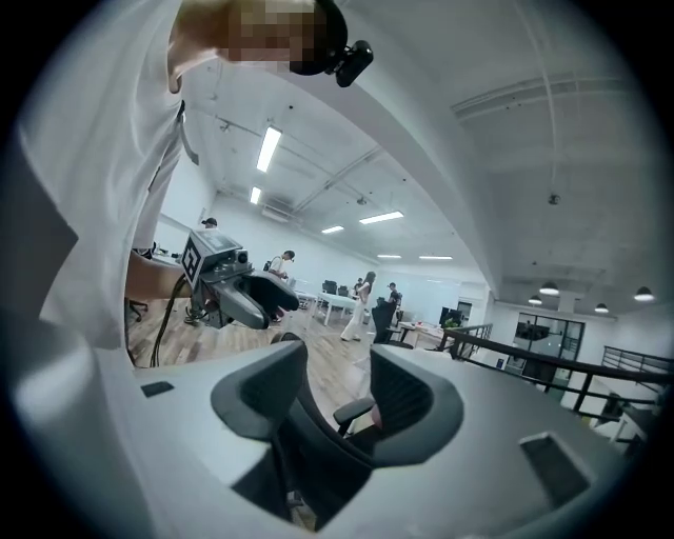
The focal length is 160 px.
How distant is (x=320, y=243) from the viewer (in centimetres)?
602.2

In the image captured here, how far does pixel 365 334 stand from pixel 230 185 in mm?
5969

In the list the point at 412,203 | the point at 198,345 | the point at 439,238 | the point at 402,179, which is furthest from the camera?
the point at 439,238

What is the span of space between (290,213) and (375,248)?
3.468 metres

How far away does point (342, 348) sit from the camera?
2676mm

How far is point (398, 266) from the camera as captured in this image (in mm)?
6008

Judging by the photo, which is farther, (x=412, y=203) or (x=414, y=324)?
(x=412, y=203)

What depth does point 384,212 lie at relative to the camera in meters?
4.302

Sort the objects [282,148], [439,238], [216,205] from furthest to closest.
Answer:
1. [439,238]
2. [216,205]
3. [282,148]

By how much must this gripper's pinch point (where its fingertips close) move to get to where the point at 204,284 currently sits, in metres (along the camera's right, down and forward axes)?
(-0.181, -0.030, 0.079)

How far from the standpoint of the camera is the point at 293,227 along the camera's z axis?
5.579m

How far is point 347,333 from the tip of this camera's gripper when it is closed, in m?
3.357

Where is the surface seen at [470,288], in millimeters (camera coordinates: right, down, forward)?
(4512, 698, 4531)

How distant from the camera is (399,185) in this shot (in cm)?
307.8

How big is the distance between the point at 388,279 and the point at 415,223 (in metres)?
2.532

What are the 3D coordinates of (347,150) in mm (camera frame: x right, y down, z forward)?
(145, -2014, 2336)

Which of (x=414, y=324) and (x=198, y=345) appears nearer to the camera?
(x=198, y=345)

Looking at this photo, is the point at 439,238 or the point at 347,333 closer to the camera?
the point at 347,333

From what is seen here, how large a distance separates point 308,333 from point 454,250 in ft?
18.210

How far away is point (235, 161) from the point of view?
2925 mm

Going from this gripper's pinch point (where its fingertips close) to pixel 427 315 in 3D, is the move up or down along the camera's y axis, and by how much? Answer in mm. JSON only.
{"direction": "down", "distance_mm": 1550}

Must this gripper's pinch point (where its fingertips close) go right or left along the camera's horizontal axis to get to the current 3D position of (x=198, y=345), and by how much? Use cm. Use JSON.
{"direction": "left", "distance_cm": 159.3}

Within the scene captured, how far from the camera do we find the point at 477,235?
153.2 cm

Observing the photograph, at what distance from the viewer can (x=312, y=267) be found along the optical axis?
586.6cm

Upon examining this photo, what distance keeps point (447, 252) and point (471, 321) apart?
2.655 metres

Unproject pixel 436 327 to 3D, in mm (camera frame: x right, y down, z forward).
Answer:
(1914, 1160, 2724)

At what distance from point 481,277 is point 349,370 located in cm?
531.5
